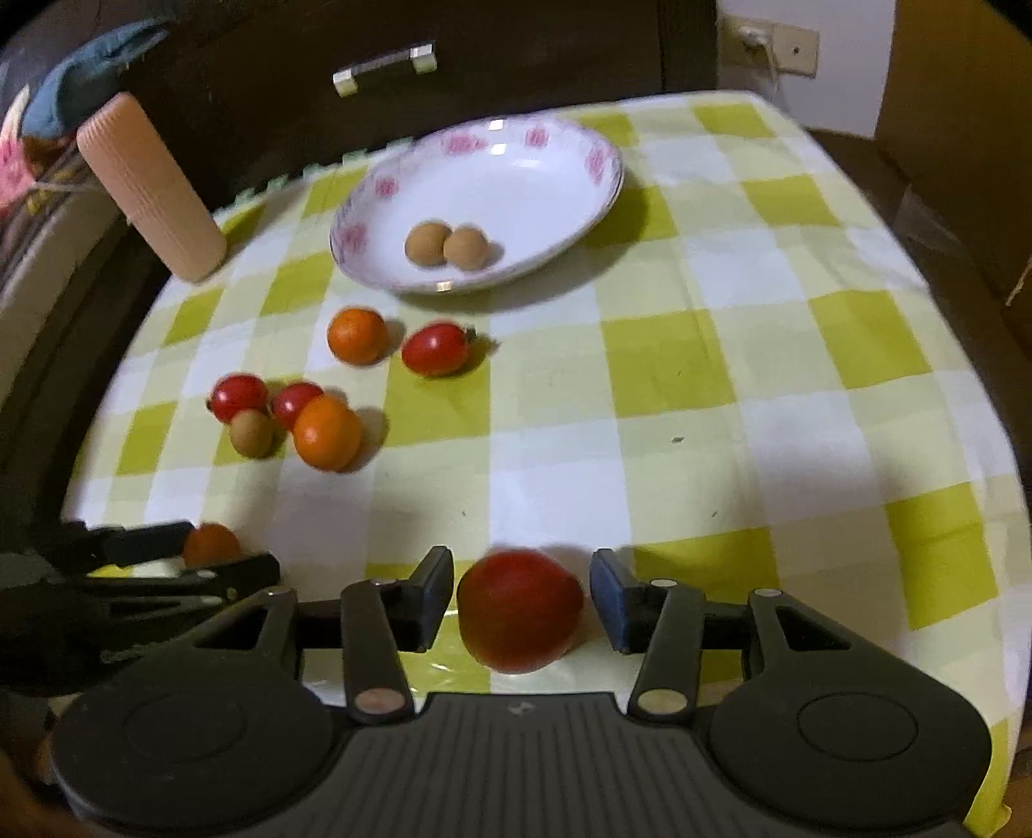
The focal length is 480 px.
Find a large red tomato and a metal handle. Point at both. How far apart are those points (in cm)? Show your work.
Large red tomato: at (519, 610), depth ≈ 12.6 cm
Metal handle: at (383, 65), depth ≈ 28.6 cm
Difference in the image plane ≈ 37.1 cm
Depth difference = 28.6 - 12.6 = 16.0 cm
Distance = √(difference in the image plane² + depth difference²) = √(37.1² + 16.0²) = 40.4 cm
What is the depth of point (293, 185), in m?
0.373
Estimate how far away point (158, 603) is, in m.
0.113
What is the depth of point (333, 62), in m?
0.289
